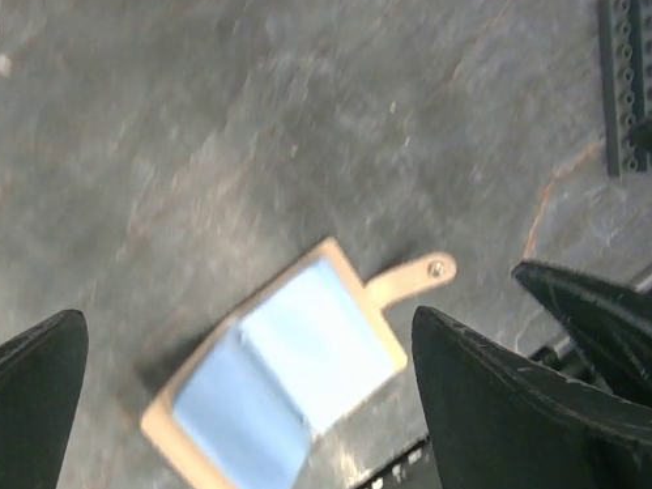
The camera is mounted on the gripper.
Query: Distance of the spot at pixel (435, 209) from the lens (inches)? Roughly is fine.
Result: Around 15 in.
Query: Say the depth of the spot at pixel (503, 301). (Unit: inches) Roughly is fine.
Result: Around 17 in.
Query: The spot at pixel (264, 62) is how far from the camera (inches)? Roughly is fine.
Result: Around 12 in.
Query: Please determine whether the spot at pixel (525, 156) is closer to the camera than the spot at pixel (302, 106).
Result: No.
